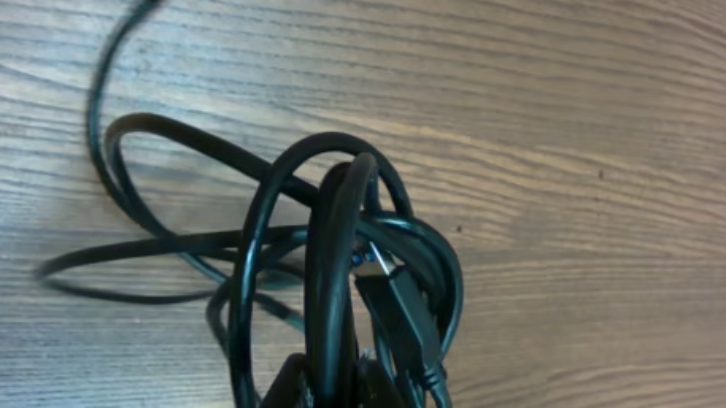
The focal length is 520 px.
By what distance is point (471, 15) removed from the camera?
32.6 cm

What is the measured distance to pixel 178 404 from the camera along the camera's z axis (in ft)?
0.876

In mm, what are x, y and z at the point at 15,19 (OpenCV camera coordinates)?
(-152, -80, 218)

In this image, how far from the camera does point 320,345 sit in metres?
0.088

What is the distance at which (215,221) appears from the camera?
0.873 feet

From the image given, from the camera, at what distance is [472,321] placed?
35.1 centimetres

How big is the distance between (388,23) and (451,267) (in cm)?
20.2

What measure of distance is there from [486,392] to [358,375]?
0.308 meters

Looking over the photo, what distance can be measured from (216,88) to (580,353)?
331 millimetres

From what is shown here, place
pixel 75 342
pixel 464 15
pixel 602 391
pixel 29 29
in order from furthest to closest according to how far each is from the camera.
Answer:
pixel 602 391 > pixel 464 15 > pixel 75 342 > pixel 29 29

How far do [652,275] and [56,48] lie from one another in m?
0.449

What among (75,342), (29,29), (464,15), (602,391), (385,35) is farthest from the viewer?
(602,391)

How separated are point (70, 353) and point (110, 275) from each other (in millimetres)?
41

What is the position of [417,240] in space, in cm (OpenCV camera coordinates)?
(1.4, 0.9, 13.5)

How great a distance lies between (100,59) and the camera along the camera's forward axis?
234 mm

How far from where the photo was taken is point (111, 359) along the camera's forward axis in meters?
0.249

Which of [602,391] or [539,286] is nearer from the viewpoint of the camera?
[539,286]

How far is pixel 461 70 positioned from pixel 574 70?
99mm

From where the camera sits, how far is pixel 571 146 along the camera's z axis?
0.377 metres

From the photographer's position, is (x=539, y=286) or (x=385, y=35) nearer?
(x=385, y=35)

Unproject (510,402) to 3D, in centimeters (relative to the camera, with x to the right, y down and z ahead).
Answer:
(10.6, 14.3, 37.5)

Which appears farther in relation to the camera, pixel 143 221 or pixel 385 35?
pixel 385 35

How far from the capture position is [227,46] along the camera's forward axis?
0.853 feet
